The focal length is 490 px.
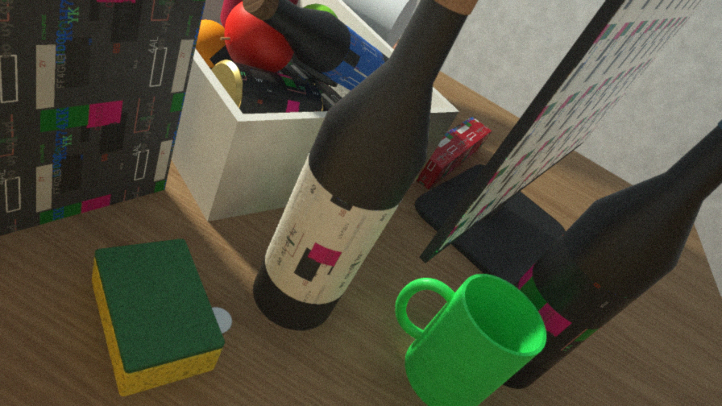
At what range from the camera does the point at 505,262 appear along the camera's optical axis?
0.60 metres

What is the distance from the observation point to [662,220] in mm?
356

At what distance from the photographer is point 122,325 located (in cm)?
32.7

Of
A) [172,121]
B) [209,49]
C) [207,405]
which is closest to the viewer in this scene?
[207,405]

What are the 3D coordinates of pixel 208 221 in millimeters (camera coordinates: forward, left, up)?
(473, 147, -17)

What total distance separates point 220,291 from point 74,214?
5.46 inches

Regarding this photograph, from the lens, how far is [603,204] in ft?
1.28

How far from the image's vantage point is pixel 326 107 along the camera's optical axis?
64.4cm

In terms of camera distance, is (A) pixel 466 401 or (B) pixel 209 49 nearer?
(A) pixel 466 401

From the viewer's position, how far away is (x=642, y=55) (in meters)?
0.58

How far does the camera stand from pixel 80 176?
39.2 centimetres

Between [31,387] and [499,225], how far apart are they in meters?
0.53

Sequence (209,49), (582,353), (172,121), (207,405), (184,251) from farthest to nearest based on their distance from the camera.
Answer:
(209,49) > (582,353) > (172,121) > (184,251) > (207,405)

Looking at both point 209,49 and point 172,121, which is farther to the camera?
point 209,49

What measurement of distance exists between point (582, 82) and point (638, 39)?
0.12 meters

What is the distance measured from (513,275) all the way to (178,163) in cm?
40.2

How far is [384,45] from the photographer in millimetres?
661

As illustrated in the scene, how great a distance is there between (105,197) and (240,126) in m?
0.14

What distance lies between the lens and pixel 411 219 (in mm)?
608

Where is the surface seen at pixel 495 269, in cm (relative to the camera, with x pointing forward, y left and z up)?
(58.6, -16.0, -7.9)

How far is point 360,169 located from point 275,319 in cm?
17.4

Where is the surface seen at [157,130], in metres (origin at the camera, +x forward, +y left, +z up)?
(0.418, 0.173, 0.061)

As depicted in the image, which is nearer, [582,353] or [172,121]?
[172,121]
